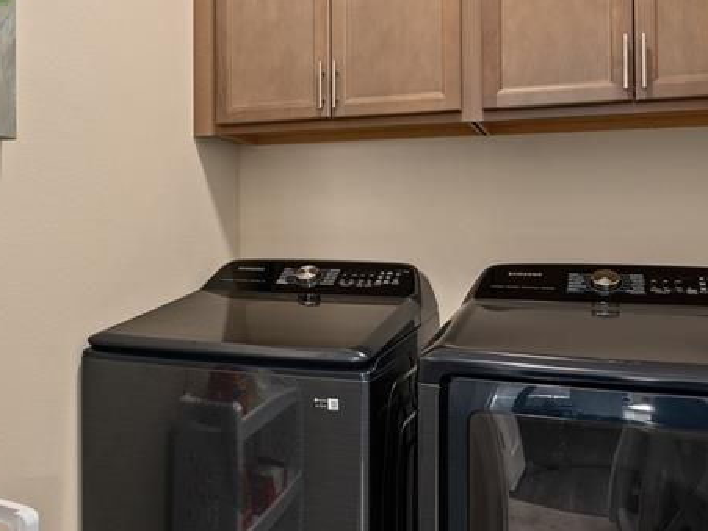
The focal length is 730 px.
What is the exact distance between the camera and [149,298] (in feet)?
6.37

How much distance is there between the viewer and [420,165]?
2321 mm

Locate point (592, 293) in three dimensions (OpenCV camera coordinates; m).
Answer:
(0.63, 0.07, 1.99)

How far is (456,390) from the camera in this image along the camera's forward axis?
1448mm

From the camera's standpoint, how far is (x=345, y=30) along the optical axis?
1999 mm

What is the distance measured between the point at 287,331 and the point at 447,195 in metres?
0.82

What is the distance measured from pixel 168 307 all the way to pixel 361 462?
0.72 m

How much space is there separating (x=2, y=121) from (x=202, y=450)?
804mm

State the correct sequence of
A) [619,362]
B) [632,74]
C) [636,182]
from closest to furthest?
[619,362], [632,74], [636,182]

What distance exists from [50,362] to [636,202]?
5.35 feet

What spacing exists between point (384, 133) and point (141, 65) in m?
0.75

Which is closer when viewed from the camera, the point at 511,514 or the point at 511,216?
the point at 511,514

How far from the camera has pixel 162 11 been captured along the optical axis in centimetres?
197

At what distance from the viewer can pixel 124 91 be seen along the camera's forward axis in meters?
1.81

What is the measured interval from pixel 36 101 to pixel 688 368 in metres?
1.38

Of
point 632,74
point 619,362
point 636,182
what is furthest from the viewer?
point 636,182

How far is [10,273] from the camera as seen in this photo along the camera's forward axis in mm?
1452

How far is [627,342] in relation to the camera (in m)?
1.52

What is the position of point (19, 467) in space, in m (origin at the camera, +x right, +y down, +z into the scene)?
(-0.70, 0.42, 1.51)

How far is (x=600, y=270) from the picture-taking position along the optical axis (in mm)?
2061

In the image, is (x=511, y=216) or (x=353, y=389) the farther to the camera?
(x=511, y=216)

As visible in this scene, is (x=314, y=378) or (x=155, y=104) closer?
(x=314, y=378)

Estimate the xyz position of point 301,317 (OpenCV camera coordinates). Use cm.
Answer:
(-14, 13, 186)
